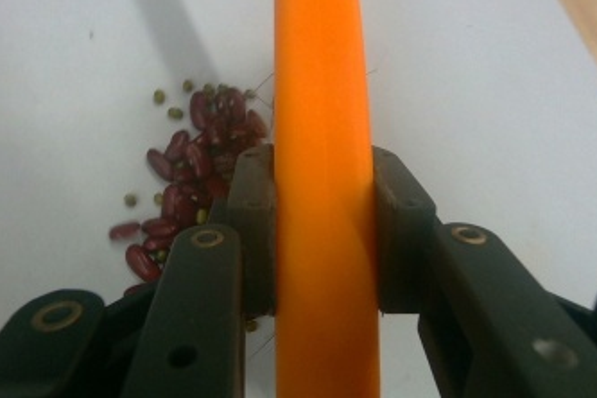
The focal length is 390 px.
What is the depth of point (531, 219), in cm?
21.2
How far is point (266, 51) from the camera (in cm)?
18.4
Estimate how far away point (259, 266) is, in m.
0.08
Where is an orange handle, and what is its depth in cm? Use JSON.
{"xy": [327, 318], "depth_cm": 7.6}
